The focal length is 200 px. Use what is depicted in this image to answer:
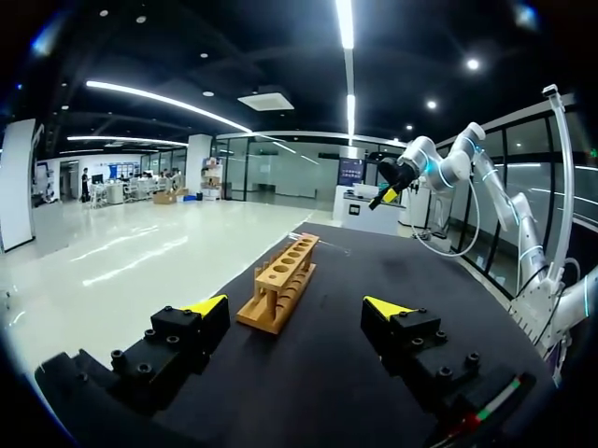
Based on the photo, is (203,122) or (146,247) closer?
(146,247)

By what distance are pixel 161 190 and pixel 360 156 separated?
649.9 cm

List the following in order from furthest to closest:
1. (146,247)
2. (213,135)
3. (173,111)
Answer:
(213,135), (173,111), (146,247)

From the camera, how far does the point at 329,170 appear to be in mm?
5365

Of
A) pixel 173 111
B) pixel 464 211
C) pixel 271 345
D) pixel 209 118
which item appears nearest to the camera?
pixel 271 345

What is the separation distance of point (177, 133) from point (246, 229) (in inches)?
178.80

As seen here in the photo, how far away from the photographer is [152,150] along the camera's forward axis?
196.44 inches

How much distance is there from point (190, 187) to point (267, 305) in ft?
21.868

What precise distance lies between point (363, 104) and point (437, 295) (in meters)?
3.987

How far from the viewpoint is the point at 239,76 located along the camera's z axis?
8.331 feet

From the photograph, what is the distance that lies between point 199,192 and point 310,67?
16.729ft

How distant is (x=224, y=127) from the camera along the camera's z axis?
5.016 metres

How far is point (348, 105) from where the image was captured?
3.129m

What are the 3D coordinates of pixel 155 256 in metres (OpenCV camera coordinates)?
(-2.008, 0.388, 2.107)

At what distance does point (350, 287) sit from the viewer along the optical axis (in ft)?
1.347

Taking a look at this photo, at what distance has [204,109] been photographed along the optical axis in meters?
3.503

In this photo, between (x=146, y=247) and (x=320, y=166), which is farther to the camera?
(x=320, y=166)

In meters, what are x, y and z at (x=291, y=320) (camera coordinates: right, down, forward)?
(-0.019, 0.147, 0.286)

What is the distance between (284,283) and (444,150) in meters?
5.493

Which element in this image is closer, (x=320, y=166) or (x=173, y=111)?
(x=173, y=111)

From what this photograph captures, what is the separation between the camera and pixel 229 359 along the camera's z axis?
18.9cm

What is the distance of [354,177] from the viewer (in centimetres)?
469.2

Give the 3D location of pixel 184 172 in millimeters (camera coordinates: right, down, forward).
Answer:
(-3959, -1853, 5521)
